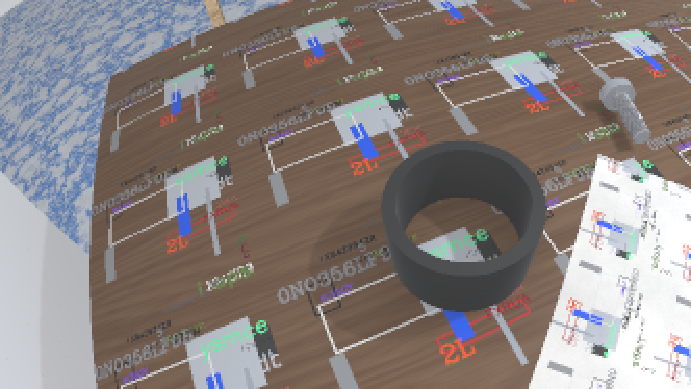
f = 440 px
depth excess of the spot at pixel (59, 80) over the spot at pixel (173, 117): 147.8 centimeters.
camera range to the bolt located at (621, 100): 29.7 centimeters.
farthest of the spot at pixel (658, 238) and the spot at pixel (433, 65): The spot at pixel (433, 65).
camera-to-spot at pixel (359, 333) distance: 24.7 centimeters.
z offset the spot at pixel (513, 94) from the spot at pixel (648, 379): 15.5 centimeters.
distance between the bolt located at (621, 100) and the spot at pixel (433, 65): 16.8 centimeters.
